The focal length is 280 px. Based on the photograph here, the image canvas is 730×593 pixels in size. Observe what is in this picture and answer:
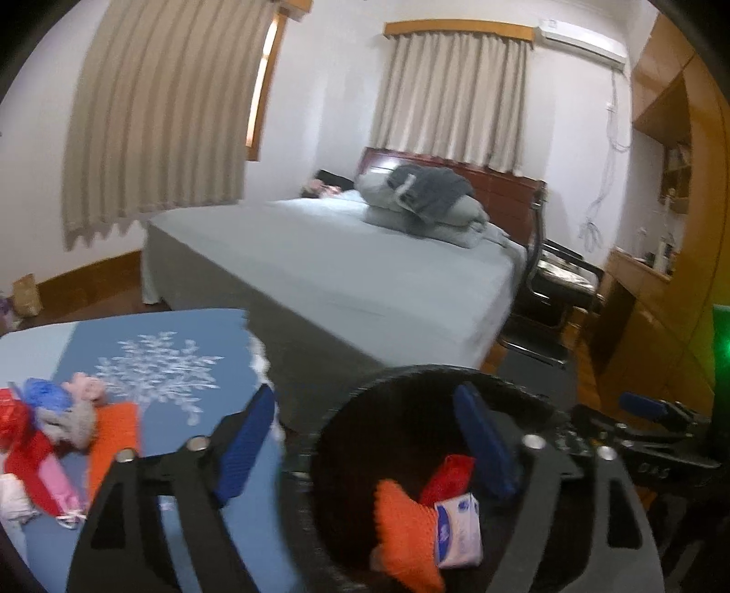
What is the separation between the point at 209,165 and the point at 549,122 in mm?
2854

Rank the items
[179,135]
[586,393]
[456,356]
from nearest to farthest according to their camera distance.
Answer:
[456,356], [586,393], [179,135]

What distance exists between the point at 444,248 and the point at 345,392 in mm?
1158

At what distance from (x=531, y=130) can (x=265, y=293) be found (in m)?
2.489

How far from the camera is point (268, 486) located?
7.67 inches

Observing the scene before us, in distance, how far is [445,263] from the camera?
1043 millimetres

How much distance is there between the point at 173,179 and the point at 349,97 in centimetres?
214.0

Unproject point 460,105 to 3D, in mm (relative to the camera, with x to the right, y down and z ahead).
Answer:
(847, -1818, 1876)

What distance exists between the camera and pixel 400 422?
331 millimetres

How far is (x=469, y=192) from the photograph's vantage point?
1.449m

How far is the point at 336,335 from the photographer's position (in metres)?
0.553

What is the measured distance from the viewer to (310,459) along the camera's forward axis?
0.709ft

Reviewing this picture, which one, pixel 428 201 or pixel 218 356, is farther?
pixel 428 201

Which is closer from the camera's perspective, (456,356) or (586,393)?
(456,356)

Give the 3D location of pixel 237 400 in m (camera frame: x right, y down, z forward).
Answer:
(-0.140, 0.100, 0.275)

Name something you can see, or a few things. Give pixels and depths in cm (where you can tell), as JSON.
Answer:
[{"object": "blue bag", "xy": [46, 392]}, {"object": "blue table", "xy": [192, 361], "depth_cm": 31.0}]

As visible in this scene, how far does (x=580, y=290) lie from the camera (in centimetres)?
118.5

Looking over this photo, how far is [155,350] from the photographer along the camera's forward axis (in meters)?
0.305
